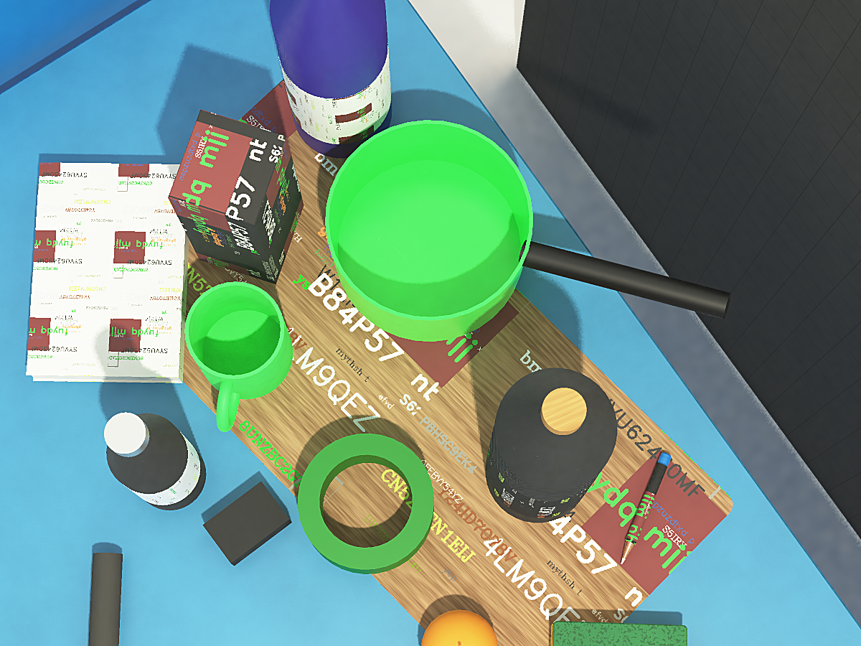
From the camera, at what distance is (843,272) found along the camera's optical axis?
1834 millimetres

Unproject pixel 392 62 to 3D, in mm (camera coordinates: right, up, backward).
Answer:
(-34, 232, -1582)

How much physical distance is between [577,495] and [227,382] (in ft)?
0.982

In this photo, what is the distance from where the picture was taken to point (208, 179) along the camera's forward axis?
135.7 centimetres

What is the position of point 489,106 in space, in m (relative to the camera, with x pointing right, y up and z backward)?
(0.083, 0.305, -2.501)

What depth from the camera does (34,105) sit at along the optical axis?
5.161 feet

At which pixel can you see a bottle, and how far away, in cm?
(154, 460), 133.1 cm

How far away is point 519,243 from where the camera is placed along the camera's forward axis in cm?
154.1

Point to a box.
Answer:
(237, 196)

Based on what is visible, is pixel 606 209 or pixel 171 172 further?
pixel 606 209

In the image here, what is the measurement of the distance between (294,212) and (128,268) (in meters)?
0.149

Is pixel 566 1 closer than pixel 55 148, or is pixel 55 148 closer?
pixel 55 148

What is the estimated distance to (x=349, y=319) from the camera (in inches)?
60.26

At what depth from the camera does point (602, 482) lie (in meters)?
1.501

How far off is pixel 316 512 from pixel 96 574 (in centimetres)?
19.0

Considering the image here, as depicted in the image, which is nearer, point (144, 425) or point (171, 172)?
point (144, 425)

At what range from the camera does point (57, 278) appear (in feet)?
4.956

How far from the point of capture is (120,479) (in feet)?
4.459

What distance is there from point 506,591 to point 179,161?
18.48 inches
